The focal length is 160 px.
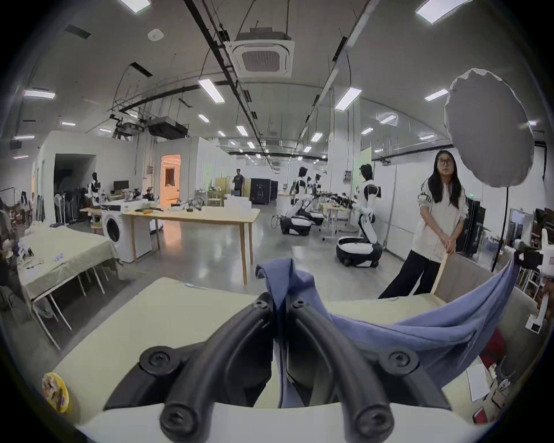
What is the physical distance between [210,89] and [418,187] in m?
4.749

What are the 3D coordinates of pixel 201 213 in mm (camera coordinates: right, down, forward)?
(-842, -93, 1702)

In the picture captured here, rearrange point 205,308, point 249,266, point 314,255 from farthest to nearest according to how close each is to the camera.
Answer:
point 314,255 > point 249,266 > point 205,308

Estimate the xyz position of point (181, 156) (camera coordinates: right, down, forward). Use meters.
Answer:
(-3.942, -2.699, 5.712)

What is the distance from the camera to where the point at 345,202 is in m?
2.081

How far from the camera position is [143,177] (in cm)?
517.2

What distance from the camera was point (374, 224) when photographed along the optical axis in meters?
3.418

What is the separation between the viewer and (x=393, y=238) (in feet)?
8.866

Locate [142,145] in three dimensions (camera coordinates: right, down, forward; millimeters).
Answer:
(-5633, -3178, 4811)

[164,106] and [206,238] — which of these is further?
[164,106]

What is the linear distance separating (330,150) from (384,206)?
3248 millimetres

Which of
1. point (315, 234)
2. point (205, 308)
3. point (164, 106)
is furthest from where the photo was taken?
point (164, 106)

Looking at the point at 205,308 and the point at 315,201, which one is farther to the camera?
the point at 315,201

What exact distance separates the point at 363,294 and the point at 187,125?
789.8 cm

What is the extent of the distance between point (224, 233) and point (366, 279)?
2971 mm

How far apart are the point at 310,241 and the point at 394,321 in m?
2.739

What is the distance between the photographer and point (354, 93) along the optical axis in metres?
2.643

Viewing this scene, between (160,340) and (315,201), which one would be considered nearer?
(160,340)

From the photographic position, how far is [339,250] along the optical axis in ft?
7.804

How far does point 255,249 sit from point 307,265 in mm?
978

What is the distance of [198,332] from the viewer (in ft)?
1.831

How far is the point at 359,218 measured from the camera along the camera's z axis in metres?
2.258

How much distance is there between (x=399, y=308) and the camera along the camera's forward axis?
728 mm
